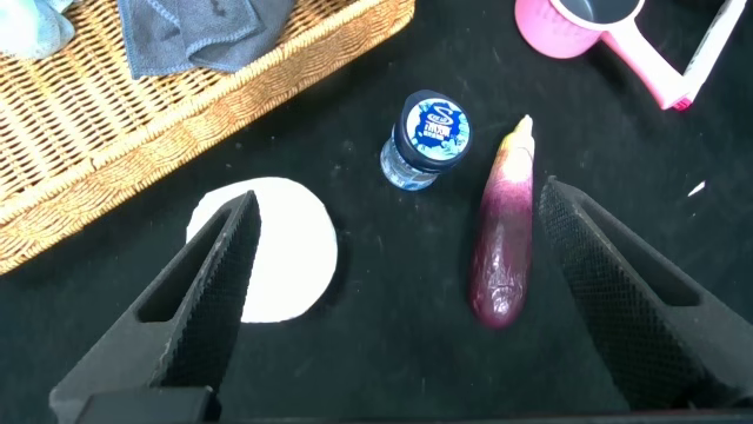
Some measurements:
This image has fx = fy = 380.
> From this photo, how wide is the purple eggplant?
1.4 in
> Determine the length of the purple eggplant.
6.3 in
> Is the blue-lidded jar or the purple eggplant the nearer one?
The blue-lidded jar
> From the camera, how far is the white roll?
10.6 in
